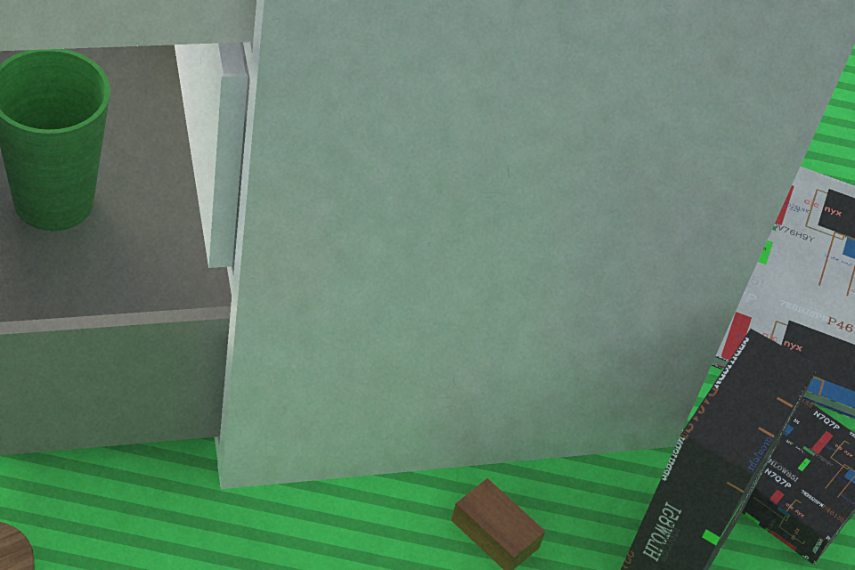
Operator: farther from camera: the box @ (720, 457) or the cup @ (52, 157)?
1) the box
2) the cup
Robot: 2
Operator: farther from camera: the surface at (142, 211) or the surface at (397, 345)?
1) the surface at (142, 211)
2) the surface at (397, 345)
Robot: 1
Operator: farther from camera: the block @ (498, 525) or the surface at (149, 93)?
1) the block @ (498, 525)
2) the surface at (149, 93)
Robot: 2
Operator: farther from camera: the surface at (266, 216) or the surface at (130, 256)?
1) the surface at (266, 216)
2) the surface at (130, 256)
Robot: 2
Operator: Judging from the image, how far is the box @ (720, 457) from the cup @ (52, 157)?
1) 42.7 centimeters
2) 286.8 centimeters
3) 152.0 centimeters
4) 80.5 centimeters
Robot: 1
